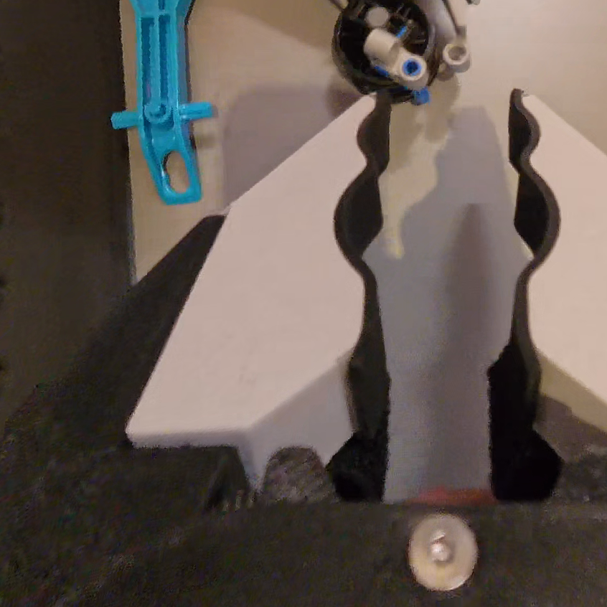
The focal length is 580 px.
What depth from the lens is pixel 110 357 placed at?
8.2cm

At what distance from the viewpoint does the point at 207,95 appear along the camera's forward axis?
0.620 ft

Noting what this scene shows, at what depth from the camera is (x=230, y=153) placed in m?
0.189

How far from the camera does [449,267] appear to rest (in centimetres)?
18.0

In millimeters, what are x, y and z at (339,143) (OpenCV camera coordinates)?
(7, -31, 107)

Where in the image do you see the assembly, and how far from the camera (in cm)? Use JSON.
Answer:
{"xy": [384, 41], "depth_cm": 14.0}

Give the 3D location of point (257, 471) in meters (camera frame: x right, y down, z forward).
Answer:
(-0.004, 0.017, 0.074)

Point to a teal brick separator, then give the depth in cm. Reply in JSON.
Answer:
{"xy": [160, 53], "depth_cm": 17.9}

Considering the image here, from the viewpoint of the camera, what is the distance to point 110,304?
0.605 ft

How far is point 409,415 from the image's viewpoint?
0.184 m

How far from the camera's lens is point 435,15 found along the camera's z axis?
169 mm

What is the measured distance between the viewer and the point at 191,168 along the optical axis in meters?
0.184
